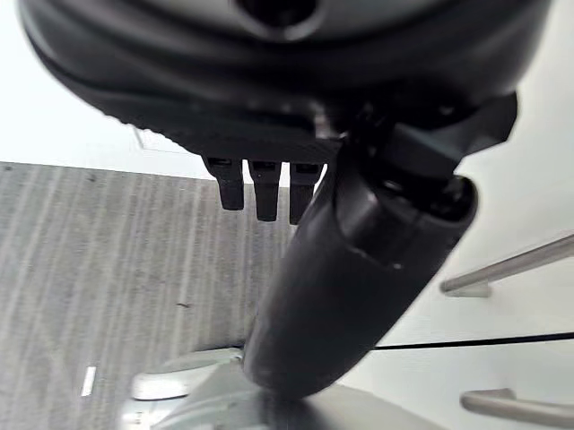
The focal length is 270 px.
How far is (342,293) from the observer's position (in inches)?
2.53

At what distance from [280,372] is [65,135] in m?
0.79

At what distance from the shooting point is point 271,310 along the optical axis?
76 millimetres

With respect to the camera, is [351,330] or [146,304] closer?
[351,330]

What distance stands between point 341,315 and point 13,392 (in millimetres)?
748

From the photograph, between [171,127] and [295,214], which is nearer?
[171,127]

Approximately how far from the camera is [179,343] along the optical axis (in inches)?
23.02

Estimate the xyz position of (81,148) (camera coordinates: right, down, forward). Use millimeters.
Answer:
(-531, -187, 663)

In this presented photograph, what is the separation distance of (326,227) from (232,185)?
8.2 cm

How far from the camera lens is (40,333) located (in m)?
0.54

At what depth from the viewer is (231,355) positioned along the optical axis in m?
0.57

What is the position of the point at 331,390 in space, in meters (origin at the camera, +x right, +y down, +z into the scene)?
(0.013, 0.065, 0.106)

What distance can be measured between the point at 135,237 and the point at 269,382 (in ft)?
2.27

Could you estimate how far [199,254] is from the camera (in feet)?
2.23

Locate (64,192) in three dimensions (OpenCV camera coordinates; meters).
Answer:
(-0.582, -0.082, 0.673)

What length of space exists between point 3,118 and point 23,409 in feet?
1.93

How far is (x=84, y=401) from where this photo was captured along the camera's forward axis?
1.673 ft

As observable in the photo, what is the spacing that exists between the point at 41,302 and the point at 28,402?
187 millimetres

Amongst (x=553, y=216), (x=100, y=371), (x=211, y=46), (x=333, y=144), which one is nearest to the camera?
(x=211, y=46)

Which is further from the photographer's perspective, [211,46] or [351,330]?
[351,330]

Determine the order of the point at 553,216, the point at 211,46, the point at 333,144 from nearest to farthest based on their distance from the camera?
the point at 211,46 < the point at 333,144 < the point at 553,216

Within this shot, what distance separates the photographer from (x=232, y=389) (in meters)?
0.11

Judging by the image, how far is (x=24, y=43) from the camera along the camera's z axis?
1.380 ft
